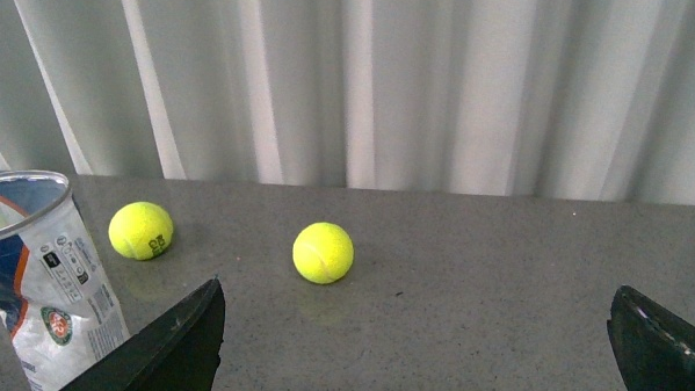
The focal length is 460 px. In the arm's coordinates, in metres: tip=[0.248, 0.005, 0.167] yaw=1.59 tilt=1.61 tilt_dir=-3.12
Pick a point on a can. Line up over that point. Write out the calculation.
Can: pixel (60, 309)
Where the gripper would land: below the picture
Gap right in the picture ≈ -0.189 m
Gap up in the picture ≈ 0.121 m
Picture right, in the arm's axes = (cos(yaw), sin(yaw)) = (cos(1.59), sin(1.59)) = (-0.019, 1.000)
Picture up, in the arm's axes = (-sin(yaw), cos(yaw)) = (-1.000, -0.019)
Move = gap right * picture right + gap up * picture up = -0.189 * (-0.019, 1.000) + 0.121 * (-1.000, -0.019) = (-0.117, -0.191) m
Target = tip + move = (0.248, 0.005) + (-0.117, -0.191) = (0.131, -0.186) m
Length of the move = sqrt((-0.117)^2 + (-0.191)^2) = 0.224 m
Lined up before moving (within 0.02 m)? 0.224 >= 0.02, so no
